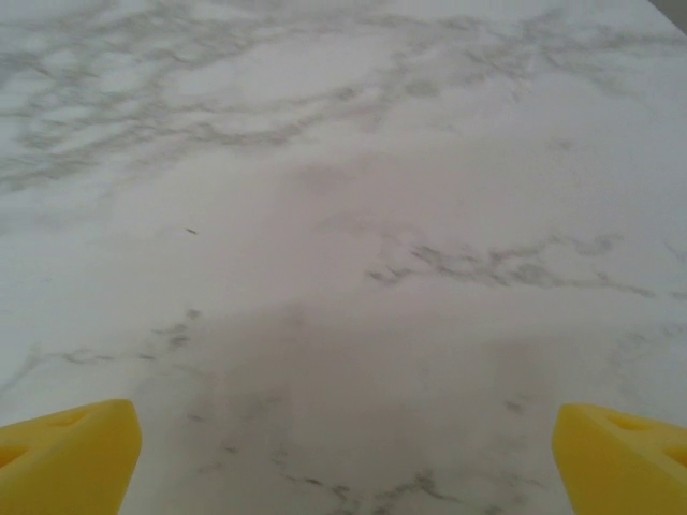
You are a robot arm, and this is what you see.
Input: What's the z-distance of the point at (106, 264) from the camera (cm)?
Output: 16.1 centimeters
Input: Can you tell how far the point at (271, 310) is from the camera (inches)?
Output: 5.9 inches
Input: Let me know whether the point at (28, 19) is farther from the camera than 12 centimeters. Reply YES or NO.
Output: YES
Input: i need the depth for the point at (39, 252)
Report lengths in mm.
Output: 164 millimeters
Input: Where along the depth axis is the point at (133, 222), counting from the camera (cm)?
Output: 17.1 centimeters
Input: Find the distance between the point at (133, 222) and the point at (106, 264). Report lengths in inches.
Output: 0.8 inches
